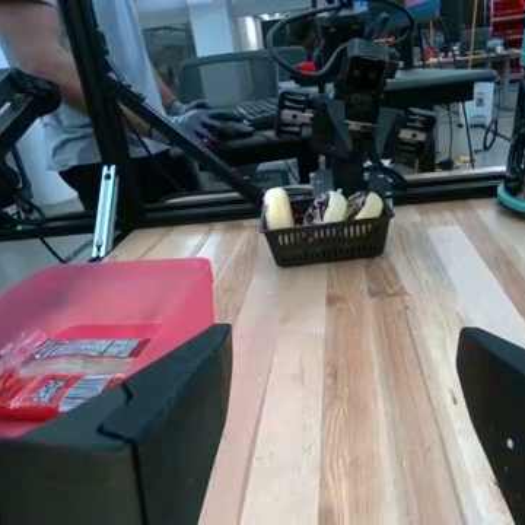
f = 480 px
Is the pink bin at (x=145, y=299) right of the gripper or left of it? Left.
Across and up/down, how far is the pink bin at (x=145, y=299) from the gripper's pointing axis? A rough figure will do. Left by 17 centimeters, down by 14 centimeters.
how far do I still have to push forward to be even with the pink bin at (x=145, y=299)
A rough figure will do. 34 centimeters.
